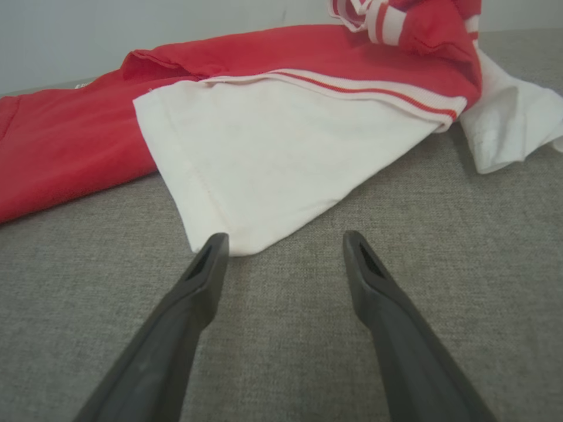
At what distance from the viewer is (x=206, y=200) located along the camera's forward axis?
136mm

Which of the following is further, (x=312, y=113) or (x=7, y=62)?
(x=7, y=62)

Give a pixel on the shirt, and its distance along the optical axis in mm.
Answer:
[271, 152], 142 mm

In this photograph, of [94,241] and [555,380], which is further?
[94,241]

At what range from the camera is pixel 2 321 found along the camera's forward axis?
123 millimetres

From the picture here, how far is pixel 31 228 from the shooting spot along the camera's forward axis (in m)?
0.154

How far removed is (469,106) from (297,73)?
0.290ft

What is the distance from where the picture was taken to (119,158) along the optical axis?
0.156 meters

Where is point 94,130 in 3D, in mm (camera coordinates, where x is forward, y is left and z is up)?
(172, 110, 48)

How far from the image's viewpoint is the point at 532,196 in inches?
4.62

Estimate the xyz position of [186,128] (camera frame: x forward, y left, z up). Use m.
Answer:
(0.158, 0.051, 0.045)

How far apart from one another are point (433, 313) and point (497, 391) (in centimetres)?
2.7

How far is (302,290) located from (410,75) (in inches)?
4.44

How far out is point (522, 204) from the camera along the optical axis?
116 mm

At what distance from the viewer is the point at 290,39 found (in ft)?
0.628

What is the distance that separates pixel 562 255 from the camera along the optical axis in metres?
0.100

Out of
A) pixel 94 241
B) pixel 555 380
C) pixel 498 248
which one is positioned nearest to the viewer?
pixel 555 380
